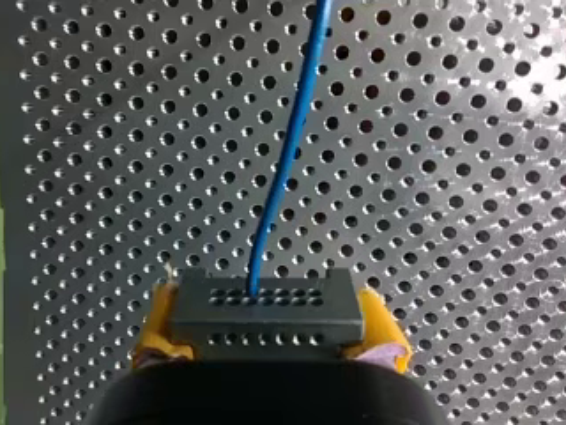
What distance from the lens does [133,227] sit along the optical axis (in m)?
0.35

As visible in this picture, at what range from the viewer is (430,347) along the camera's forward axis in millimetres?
362

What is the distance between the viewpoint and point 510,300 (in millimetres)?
347

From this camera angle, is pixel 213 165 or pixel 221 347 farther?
pixel 213 165

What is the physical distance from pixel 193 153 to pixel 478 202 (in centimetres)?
17.7

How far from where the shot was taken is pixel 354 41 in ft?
1.01

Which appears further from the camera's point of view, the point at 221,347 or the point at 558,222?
the point at 558,222

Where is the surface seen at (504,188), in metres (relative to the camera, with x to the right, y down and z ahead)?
(0.132, -0.014, 0.326)

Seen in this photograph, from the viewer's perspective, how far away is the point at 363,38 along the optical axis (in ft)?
1.02

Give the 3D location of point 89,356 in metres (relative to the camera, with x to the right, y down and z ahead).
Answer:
(-0.142, 0.106, 0.384)

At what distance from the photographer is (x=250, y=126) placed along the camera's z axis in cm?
32.5

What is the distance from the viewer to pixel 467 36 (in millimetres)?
302

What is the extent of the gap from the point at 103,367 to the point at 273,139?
21.1cm

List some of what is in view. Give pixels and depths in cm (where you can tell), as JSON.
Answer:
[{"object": "table", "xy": [501, 177], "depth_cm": 32.6}, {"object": "dark connector", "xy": [266, 301], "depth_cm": 11.8}, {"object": "blue cable", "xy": [283, 167]}]

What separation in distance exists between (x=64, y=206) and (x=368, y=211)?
200mm

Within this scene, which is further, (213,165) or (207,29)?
(213,165)

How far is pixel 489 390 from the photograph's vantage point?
372 mm

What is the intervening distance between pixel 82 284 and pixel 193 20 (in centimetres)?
19.2
